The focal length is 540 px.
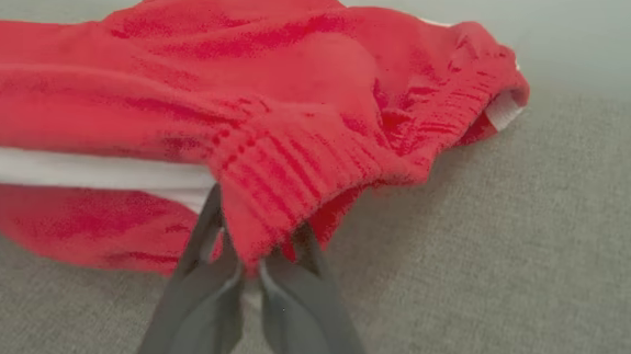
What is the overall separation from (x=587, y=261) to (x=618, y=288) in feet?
0.040

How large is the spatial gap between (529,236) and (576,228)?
1.7 cm

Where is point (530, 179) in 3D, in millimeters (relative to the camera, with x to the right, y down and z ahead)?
(82, 1, 214)

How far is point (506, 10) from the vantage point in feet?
1.272

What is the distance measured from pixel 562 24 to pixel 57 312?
360 millimetres

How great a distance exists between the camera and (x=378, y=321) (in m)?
0.170

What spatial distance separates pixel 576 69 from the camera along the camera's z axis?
0.398 m

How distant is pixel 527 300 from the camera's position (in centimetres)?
17.6

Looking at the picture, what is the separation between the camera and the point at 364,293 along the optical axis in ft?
0.581

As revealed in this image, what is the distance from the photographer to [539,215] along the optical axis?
20.1 cm

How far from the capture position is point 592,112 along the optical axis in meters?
0.247

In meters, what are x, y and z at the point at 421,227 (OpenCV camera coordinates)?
(0.037, 0.018, 0.196)

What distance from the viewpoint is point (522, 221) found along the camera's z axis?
7.81 inches

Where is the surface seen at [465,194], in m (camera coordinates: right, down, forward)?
(0.056, 0.006, 0.208)

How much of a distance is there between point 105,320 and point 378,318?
0.282 ft

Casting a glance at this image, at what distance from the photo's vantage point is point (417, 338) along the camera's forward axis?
0.167 m

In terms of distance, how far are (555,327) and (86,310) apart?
0.146 m
